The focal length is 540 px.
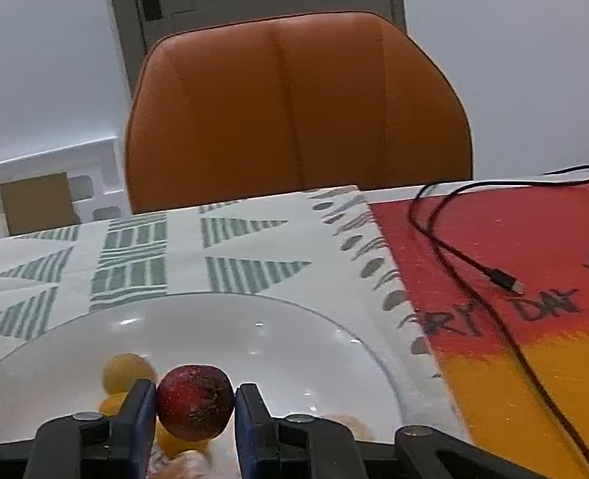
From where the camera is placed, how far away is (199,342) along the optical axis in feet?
0.93

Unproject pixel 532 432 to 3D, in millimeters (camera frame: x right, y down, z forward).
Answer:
(121, 91, 237)

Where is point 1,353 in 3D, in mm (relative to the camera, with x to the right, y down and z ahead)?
(-190, 75, 313)

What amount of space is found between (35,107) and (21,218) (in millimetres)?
376

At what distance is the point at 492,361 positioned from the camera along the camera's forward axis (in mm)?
289

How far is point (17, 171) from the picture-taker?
1.61 meters

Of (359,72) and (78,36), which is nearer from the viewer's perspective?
(359,72)

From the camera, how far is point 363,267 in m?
0.36

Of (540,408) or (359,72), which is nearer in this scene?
(540,408)

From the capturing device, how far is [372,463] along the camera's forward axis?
8.9 centimetres

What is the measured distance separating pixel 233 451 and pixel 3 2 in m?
1.70

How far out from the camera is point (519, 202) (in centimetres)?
48.0

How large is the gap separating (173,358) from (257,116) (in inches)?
20.66

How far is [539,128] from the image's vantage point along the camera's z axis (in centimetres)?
104.8

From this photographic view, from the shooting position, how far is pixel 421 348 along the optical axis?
26.6cm

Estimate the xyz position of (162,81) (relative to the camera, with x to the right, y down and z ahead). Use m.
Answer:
(-0.171, -0.214, 0.691)

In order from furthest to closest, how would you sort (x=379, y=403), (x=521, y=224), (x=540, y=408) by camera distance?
(x=521, y=224) → (x=540, y=408) → (x=379, y=403)

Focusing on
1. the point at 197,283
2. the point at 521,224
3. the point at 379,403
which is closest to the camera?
the point at 379,403

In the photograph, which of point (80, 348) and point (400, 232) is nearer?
point (80, 348)

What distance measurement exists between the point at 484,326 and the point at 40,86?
5.351 feet

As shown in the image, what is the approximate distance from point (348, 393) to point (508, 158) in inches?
44.35

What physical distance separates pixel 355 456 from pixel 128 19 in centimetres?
168.2

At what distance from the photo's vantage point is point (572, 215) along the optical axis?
1.467 ft
